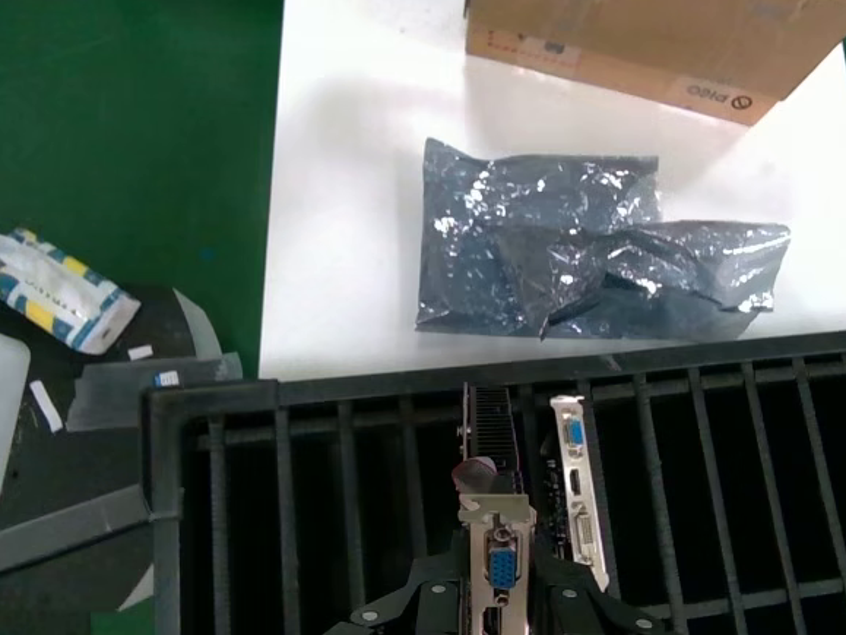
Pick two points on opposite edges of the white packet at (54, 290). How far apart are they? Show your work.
True size ≈ 10.9 cm
Endpoints: (34, 322), (75, 260)
Size in pixels = √((75 - 34)² + (322 - 260)²) = 74 px
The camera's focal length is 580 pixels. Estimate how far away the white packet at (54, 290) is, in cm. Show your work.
Depth = focal length × true size / size in pixels = 580 × 10.9 / 74 = 85.4 cm
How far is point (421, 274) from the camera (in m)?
0.510
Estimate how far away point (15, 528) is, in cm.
84.3
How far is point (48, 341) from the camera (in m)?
0.904
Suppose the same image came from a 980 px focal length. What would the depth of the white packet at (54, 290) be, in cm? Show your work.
Depth = focal length × true size / size in pixels = 980 × 10.9 / 74 = 144.4 cm
